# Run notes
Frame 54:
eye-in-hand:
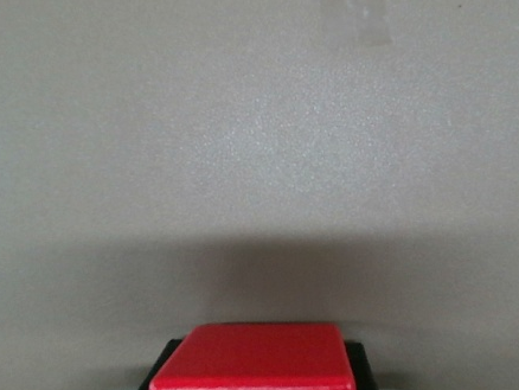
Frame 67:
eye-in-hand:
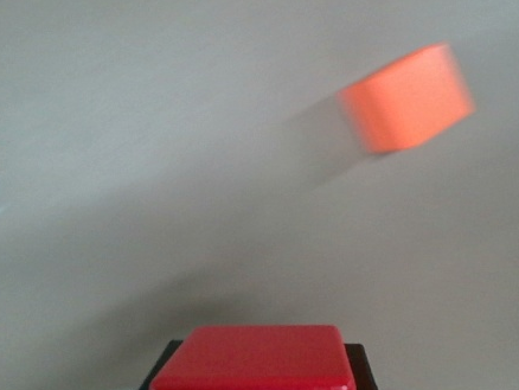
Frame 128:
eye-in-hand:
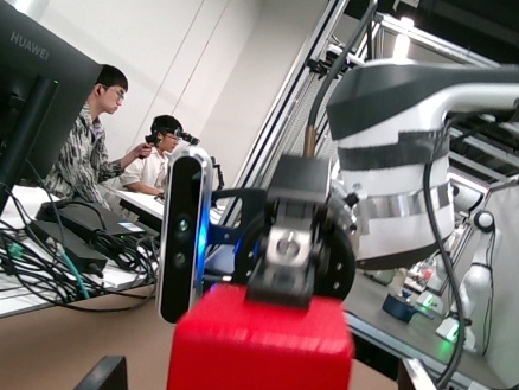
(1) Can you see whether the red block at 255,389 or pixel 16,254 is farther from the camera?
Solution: pixel 16,254
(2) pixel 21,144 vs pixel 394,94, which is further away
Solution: pixel 21,144
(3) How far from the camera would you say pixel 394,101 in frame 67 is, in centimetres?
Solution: 27.6
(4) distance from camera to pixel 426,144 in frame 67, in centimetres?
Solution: 33.1
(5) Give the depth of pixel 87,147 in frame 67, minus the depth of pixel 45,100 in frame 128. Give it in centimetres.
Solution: -66.8
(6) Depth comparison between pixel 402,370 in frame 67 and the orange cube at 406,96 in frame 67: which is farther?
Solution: pixel 402,370 in frame 67
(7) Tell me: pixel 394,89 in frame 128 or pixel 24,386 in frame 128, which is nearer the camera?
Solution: pixel 394,89 in frame 128
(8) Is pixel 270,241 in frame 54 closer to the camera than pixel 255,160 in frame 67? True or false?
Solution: True.
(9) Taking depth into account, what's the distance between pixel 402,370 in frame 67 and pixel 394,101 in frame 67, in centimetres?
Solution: 19.7
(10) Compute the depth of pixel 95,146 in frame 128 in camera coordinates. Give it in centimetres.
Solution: 275.5
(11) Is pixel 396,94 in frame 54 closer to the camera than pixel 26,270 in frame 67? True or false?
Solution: True.
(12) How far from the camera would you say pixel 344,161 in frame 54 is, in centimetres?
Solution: 15.9
